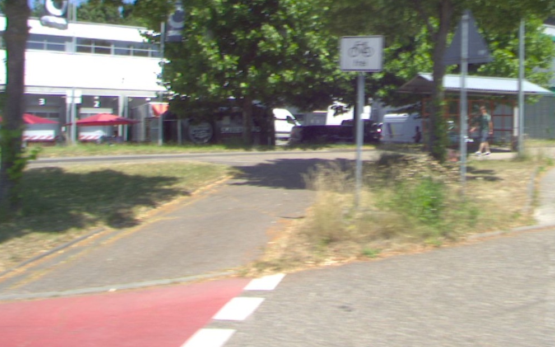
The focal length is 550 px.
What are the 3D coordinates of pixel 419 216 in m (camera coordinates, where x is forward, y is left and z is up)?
(6.53, -1.71, -0.50)

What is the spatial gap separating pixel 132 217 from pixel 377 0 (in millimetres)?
5328

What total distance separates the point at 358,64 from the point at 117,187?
222 inches

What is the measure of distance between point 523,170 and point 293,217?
8141 millimetres

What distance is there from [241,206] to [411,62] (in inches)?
541

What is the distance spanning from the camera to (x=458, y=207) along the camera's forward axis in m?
6.91

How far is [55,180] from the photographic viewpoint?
38.4 feet

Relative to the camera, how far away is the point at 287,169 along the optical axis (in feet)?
45.5

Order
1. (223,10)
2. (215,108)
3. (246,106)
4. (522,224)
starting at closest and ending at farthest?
(522,224), (223,10), (246,106), (215,108)

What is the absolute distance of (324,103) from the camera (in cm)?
2323

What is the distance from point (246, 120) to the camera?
2184 centimetres

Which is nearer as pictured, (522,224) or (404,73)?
(522,224)

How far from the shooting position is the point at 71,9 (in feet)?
60.9

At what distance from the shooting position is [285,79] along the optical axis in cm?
1809

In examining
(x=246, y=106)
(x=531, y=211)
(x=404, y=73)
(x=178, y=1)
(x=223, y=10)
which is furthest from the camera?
(x=246, y=106)

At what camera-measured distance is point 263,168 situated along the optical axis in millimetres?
14125

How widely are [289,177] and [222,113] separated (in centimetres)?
1211

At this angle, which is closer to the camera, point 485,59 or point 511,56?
point 485,59

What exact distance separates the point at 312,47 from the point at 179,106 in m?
7.20

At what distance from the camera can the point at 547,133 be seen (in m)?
32.2

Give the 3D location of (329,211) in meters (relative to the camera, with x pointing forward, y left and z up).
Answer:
(6.32, -0.61, -0.41)

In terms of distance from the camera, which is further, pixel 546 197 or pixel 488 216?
pixel 546 197

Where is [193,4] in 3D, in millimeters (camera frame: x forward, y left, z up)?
(9284, 1418, 2757)
